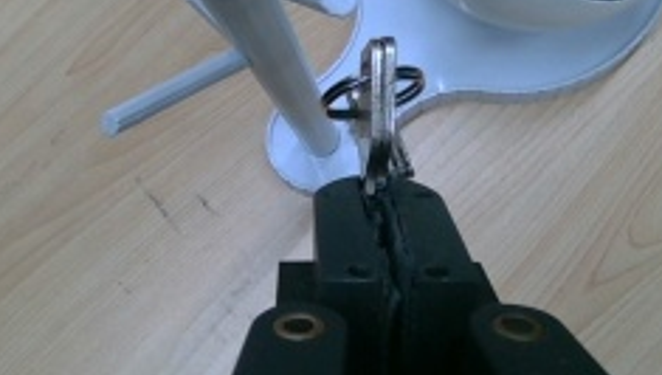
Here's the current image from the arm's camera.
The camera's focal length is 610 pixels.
The spot at pixel (x=119, y=119) appears at a camera distance of 7.4 inches.
The photo places the spot at pixel (x=654, y=117) at a depth of 12.4 inches.
A straight line from the spot at pixel (x=457, y=18) to the spot at pixel (x=119, y=119) would be 7.9 inches long.
